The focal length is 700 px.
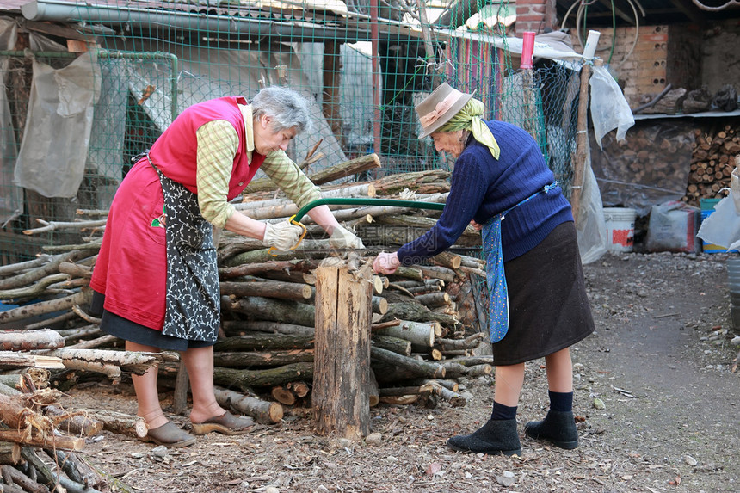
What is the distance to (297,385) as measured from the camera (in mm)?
4215

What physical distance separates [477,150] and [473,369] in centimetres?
191

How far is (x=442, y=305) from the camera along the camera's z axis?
4.94 meters

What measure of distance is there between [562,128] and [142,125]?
456cm

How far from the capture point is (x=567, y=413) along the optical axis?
12.1 feet

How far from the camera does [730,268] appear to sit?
5.77 m

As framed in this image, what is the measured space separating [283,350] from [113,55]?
11.6ft

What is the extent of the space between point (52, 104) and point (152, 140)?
101cm

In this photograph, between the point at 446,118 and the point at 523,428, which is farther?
the point at 523,428

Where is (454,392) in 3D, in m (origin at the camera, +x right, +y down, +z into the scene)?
(0.53, 0.92, 4.40)

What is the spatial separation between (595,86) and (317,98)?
3110mm

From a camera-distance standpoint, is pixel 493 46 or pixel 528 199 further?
pixel 493 46

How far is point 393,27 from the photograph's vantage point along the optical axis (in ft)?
23.1

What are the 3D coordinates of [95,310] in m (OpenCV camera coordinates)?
(-1.45, 0.34, 3.72)

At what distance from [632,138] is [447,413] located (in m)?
7.80

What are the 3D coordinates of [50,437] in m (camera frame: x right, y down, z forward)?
(-1.01, 0.60, 2.21)

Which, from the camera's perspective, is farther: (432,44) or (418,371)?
(432,44)

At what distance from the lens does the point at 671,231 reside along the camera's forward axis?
9867 millimetres

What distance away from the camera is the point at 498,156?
3.31 metres

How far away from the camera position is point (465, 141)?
134 inches

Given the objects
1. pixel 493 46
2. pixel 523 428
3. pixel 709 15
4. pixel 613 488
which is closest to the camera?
pixel 613 488

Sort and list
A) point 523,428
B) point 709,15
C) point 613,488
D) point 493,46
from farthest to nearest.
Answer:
1. point 709,15
2. point 493,46
3. point 523,428
4. point 613,488

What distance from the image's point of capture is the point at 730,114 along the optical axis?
9.83m
